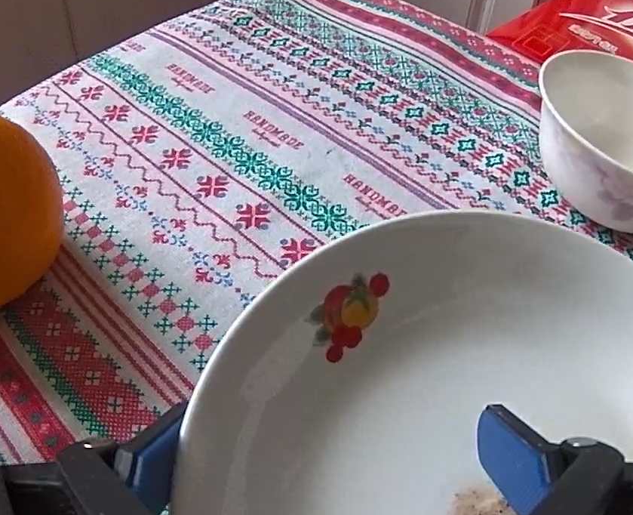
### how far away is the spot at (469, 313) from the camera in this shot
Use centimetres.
Roughly 17.5 centimetres from the viewpoint.

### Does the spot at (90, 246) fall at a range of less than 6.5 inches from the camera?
No

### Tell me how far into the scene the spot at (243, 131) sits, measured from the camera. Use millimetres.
Maybe 290 millimetres.

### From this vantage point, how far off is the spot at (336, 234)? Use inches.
The camera is 9.8 inches from the spot at (336, 234).

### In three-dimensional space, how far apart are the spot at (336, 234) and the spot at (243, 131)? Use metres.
Looks like 0.084 metres.

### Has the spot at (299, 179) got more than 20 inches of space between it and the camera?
No

